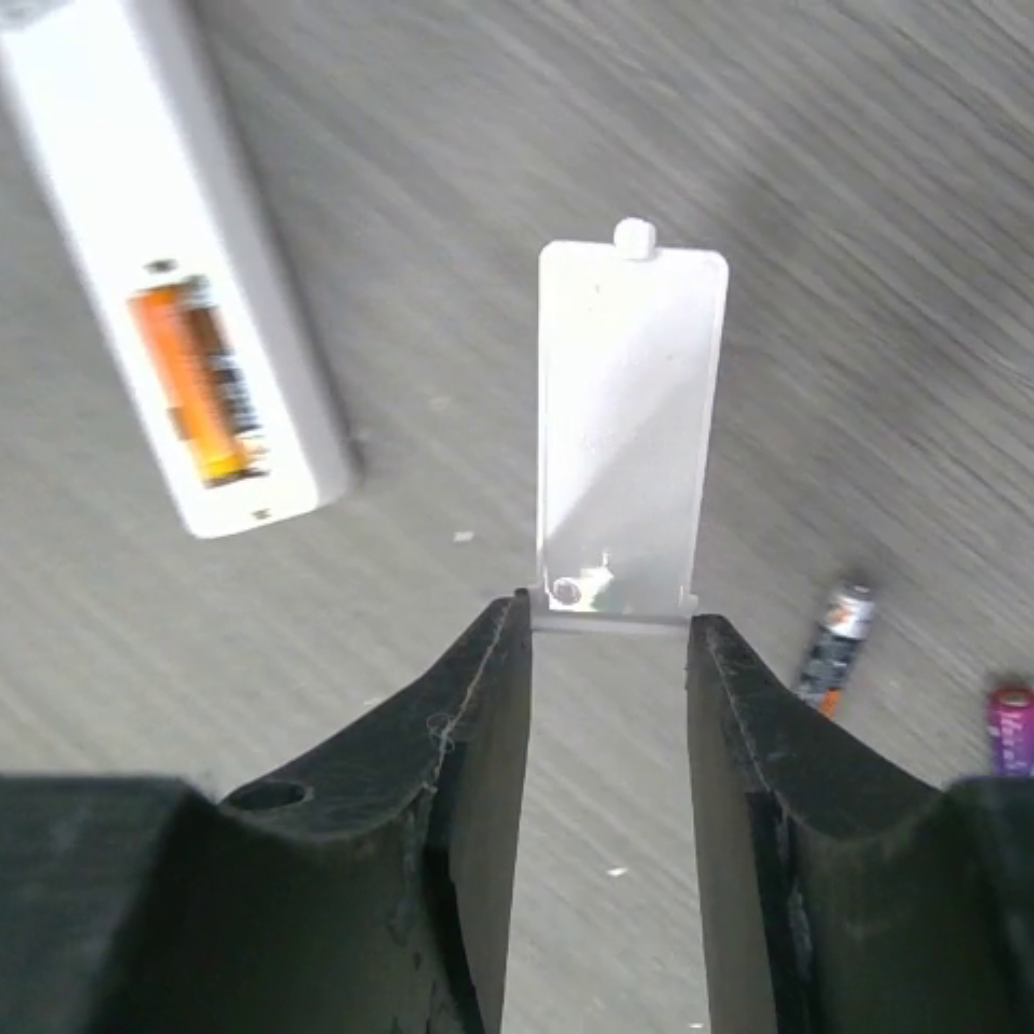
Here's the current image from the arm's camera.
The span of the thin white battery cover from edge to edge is 24 mm.
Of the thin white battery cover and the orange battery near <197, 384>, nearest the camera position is the thin white battery cover.
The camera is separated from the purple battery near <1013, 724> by 195 mm.
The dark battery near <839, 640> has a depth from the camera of 199 mm.
